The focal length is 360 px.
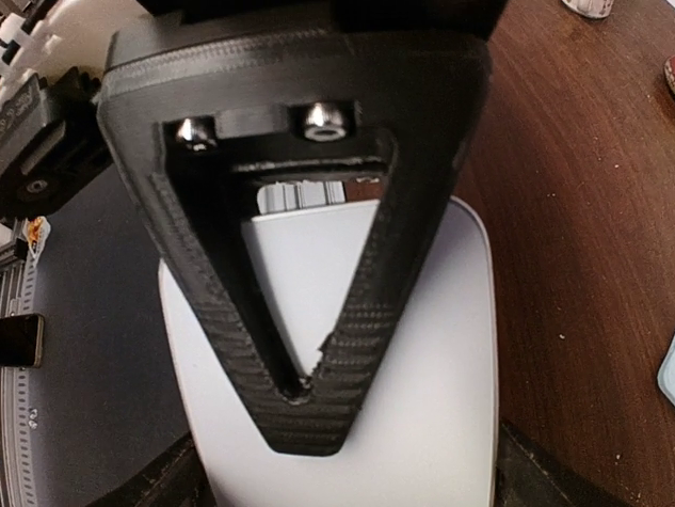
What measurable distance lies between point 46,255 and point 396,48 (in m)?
0.565

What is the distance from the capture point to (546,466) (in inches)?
2.39

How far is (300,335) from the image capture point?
0.067 meters

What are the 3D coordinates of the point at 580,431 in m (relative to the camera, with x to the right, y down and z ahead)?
(0.195, 0.144, 0.221)

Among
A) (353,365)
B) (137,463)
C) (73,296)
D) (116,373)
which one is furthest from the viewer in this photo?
(73,296)

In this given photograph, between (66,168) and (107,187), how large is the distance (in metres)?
0.419

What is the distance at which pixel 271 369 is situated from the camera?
0.206 feet

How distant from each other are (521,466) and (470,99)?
0.262ft

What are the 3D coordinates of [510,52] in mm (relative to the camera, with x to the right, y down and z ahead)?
(217, -252, 371)

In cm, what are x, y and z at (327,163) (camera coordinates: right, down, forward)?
(-0.2, -1.6, 6.2)

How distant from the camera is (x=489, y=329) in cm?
6.6

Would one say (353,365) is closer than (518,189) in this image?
Yes

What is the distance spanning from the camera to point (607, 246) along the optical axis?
268mm

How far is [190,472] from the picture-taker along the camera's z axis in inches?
2.96

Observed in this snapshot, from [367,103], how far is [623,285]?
32.9 cm

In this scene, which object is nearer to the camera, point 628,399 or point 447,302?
point 447,302

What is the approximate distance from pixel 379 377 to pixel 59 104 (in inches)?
3.77

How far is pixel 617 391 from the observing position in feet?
0.734

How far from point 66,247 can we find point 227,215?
19.10 inches

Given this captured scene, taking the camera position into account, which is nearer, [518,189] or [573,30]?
[518,189]

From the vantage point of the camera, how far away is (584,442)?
217mm

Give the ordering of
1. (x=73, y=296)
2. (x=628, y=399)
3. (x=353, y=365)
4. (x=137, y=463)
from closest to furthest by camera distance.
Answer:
(x=353, y=365), (x=628, y=399), (x=137, y=463), (x=73, y=296)

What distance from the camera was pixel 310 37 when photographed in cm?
4.2
